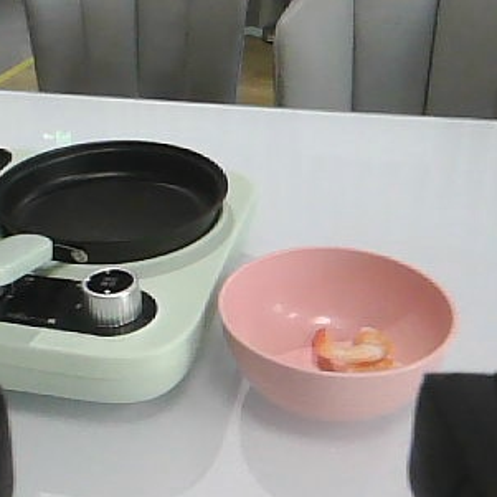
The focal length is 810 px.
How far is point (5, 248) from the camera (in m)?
0.450
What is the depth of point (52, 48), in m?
1.745
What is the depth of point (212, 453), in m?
0.438
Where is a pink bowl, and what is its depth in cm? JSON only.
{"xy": [286, 294], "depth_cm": 51.0}
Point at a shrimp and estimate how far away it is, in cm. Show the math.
Position in the image: (370, 350)
Endpoints: (314, 351), (392, 348)
Size in pixels = √((392 − 314)² + (351 − 348)²) = 78 px
True size ≈ 4.5 cm
Distance = focal length × true size ÷ size in pixels = 810 × 4.5 ÷ 78 = 46.7 cm
